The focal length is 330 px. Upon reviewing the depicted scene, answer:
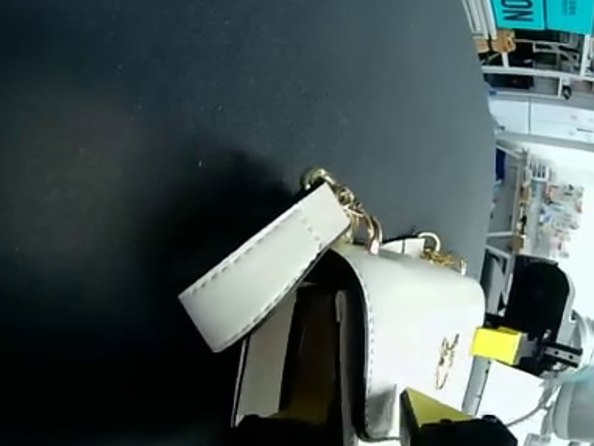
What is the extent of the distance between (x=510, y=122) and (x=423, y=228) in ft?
14.523

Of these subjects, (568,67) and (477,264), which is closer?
(477,264)

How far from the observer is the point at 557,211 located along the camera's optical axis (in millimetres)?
3647

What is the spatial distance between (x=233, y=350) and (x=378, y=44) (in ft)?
0.604

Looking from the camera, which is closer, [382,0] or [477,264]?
[382,0]

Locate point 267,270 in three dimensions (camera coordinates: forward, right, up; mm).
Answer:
(87, -8, -12)

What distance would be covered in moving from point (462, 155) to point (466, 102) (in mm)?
82

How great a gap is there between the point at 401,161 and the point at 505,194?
4.849 metres

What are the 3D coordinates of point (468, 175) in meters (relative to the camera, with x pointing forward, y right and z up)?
(0.428, 0.242, 0.076)

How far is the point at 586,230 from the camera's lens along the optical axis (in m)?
3.321

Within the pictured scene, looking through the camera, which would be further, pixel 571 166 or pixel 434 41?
pixel 571 166

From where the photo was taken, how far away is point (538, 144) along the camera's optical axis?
3594mm

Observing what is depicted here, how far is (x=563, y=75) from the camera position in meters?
2.430

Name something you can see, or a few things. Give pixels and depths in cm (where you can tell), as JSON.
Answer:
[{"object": "white strap", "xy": [262, 269], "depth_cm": 8.6}, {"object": "gold chain link", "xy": [357, 223]}, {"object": "bag", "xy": [409, 326], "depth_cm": 11.9}]

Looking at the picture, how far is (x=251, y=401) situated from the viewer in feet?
0.367

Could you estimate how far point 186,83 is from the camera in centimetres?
9.1

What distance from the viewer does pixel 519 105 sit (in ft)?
10.397

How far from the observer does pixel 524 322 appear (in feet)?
0.880
